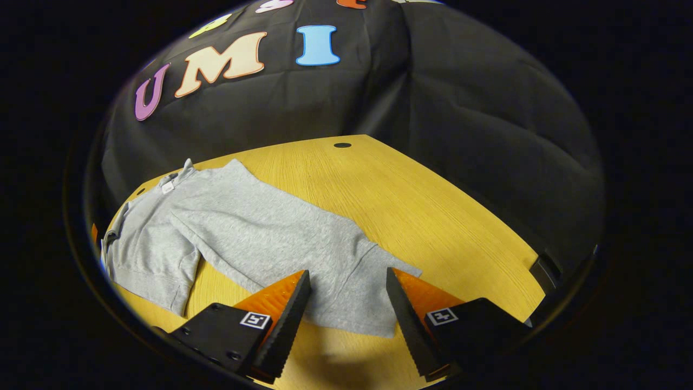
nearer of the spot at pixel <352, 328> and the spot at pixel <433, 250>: the spot at pixel <352, 328>
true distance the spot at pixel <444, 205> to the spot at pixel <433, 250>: 116 millimetres
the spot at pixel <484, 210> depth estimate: 245 millimetres
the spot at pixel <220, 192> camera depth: 282 millimetres
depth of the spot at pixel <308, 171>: 369 millimetres
